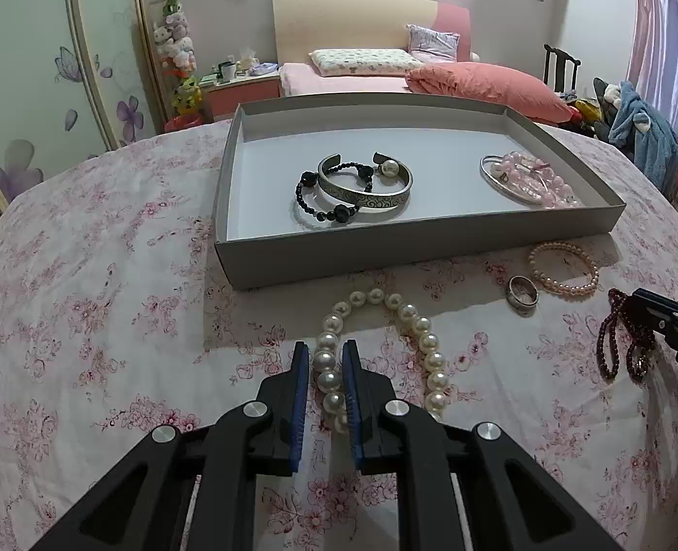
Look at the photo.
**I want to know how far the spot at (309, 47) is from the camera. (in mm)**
1564

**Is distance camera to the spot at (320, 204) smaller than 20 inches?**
yep

